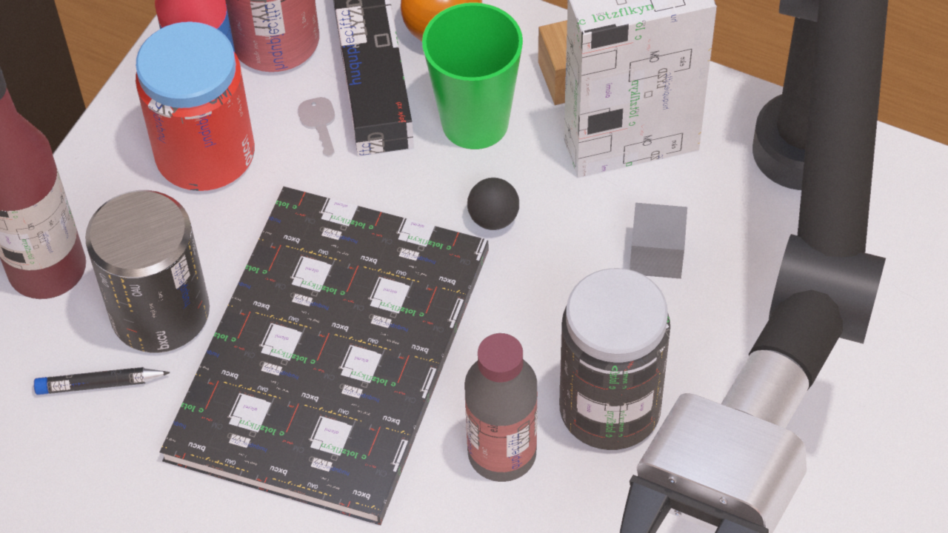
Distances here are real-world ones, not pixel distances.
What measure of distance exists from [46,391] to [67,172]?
201mm

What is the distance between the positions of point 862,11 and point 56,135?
1098 mm

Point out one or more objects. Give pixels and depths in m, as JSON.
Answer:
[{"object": "marker", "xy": [95, 380], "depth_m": 1.476}, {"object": "cup", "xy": [472, 54], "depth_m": 1.586}]

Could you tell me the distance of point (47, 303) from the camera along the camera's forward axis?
1.527m

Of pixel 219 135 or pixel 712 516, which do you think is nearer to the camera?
pixel 712 516

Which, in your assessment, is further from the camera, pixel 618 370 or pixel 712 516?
pixel 618 370

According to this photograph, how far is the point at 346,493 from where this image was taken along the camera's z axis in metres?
1.419

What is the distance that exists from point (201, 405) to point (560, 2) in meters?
1.423

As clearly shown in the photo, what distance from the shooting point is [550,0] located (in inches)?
109.19

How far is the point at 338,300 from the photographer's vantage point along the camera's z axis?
1.506m

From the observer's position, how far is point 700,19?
4.779 feet

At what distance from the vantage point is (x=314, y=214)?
1549 mm

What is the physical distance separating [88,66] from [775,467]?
1.706m

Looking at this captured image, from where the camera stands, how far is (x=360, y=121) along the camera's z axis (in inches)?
61.77

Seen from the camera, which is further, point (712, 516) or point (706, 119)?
point (706, 119)

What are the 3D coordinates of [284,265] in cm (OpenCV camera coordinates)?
(-14.1, -0.1, 152.4)

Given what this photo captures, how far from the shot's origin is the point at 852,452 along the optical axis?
1.444 metres

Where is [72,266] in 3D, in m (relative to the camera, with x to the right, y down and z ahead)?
(-0.298, 0.000, 1.517)
